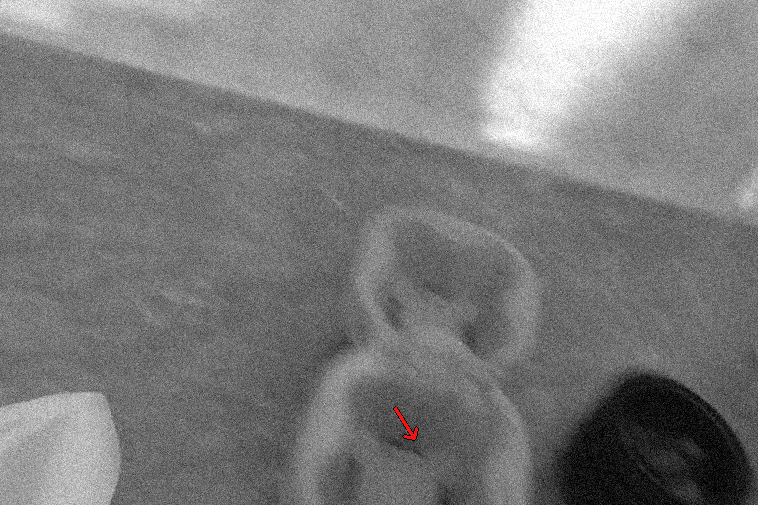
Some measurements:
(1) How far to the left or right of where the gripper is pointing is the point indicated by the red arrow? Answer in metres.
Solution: 0.023 meters left
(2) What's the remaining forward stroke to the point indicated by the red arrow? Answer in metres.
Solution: around 0.196 meters
